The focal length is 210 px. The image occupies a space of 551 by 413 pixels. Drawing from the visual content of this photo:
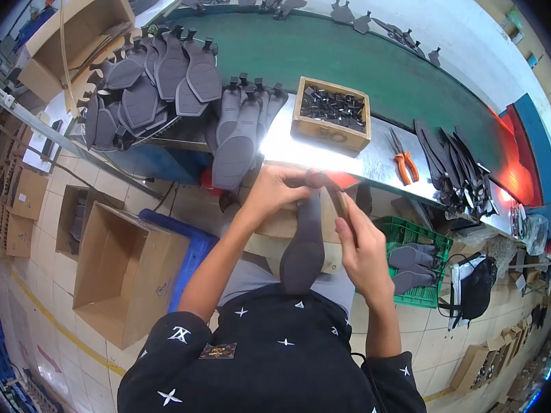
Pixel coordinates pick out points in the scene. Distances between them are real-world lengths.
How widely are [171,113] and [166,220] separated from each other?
69.3cm

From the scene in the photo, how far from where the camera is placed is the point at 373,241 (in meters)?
0.248

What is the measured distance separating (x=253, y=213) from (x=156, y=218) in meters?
0.781

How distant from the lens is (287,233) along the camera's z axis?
40.2 cm

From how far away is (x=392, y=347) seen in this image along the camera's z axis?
0.275m

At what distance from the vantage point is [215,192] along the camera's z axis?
1212 millimetres

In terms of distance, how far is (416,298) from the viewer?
636 mm

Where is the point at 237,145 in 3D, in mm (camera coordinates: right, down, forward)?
(-81, -132, 436)

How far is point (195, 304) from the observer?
34.5cm

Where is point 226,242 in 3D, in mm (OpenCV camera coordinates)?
(-83, 61, 350)

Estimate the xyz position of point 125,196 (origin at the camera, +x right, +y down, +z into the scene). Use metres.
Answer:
(-1.048, -0.079, 1.207)

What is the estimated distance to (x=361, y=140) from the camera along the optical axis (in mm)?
433

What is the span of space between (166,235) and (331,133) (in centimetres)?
59.6

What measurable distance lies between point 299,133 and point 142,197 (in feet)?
3.998

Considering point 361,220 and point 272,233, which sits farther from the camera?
point 272,233

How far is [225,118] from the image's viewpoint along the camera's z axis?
450 mm

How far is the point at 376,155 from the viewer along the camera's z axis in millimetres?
488

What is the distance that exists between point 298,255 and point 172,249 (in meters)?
0.544

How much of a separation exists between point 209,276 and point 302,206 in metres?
0.212
